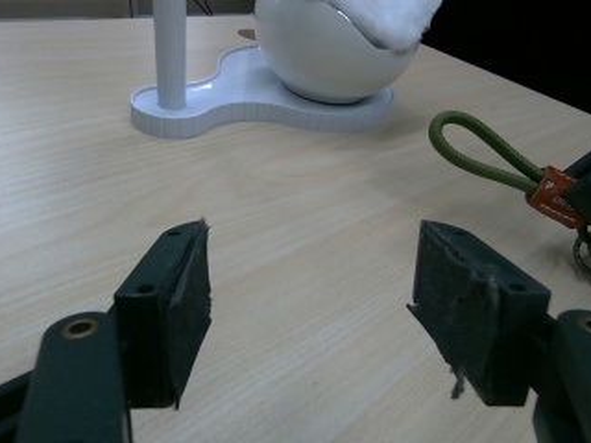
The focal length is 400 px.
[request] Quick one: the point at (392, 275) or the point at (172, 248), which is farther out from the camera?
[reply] The point at (392, 275)
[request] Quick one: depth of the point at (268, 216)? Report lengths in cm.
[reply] 23.0 cm
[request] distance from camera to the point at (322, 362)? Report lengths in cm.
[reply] 16.5 cm
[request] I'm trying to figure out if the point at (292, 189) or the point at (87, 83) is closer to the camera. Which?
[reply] The point at (292, 189)
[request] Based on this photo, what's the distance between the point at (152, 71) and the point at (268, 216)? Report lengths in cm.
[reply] 21.6 cm
